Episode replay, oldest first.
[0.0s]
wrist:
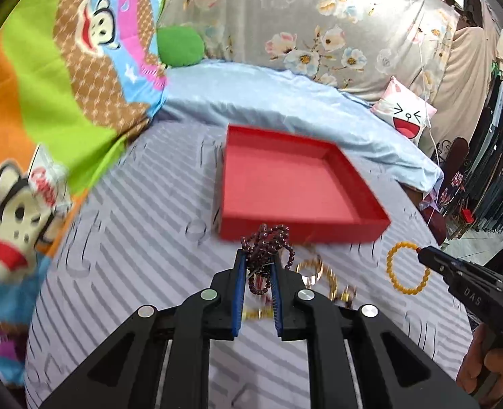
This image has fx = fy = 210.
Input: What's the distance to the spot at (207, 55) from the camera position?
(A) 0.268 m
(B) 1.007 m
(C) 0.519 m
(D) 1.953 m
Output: B
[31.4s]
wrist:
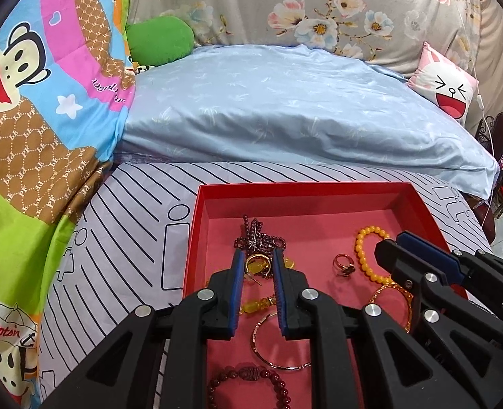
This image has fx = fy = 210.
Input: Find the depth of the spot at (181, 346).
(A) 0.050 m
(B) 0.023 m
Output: A
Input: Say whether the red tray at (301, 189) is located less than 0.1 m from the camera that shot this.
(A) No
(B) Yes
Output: A
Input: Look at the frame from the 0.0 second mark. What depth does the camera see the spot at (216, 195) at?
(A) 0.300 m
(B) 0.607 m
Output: A
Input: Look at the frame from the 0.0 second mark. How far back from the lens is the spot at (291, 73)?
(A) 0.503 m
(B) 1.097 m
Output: B
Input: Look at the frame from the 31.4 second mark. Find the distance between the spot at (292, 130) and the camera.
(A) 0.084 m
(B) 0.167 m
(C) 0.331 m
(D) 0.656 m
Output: C
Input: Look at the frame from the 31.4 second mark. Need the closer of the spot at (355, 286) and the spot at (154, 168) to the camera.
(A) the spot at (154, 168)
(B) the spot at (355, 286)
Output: B
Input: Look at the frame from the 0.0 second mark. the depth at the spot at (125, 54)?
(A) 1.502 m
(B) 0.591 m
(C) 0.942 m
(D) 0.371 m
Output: D
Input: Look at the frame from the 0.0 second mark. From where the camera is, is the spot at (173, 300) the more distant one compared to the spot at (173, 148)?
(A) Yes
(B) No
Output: B
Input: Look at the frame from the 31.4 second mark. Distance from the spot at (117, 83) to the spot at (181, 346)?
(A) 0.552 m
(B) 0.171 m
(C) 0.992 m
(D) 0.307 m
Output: A
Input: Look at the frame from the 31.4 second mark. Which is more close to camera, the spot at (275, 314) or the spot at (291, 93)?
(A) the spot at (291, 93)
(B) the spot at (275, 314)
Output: B
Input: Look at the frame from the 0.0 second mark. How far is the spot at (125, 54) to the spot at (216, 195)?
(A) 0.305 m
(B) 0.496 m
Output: B
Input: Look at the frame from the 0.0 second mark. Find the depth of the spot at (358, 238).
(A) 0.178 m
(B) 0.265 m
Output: B
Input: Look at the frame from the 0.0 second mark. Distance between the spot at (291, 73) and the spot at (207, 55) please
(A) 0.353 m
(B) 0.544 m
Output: B
